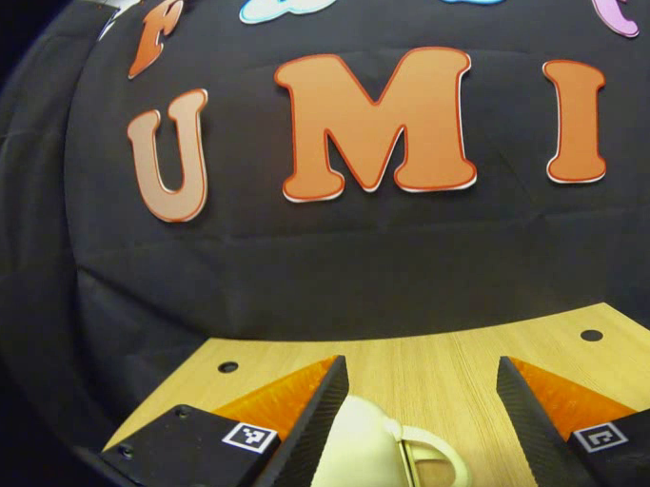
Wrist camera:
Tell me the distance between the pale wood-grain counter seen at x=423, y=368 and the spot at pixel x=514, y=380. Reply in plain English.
The pale wood-grain counter seen at x=423, y=368 and the spot at pixel x=514, y=380 sit about 0.528 m from each other.

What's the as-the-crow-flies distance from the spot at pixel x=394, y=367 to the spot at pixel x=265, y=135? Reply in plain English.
The estimated distance from the spot at pixel x=265, y=135 to the spot at pixel x=394, y=367 is 0.590 m.

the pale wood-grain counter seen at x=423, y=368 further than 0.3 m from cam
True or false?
True.

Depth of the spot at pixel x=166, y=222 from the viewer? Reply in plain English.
The spot at pixel x=166, y=222 sits 0.698 m from the camera.

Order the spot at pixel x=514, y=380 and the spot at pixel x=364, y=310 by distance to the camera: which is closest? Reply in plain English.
Weighing the spot at pixel x=514, y=380 against the spot at pixel x=364, y=310 for camera distance, the nearer is the spot at pixel x=514, y=380.

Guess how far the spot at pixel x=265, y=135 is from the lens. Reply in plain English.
The scene depth at the spot at pixel x=265, y=135 is 0.553 m.

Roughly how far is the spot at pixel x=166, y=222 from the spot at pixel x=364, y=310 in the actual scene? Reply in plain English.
The spot at pixel x=364, y=310 lies at a distance from the spot at pixel x=166, y=222 of about 0.545 m.

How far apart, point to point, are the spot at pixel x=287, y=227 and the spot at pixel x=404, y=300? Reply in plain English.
The 3D distance between the spot at pixel x=287, y=227 and the spot at pixel x=404, y=300 comes to 0.301 m.

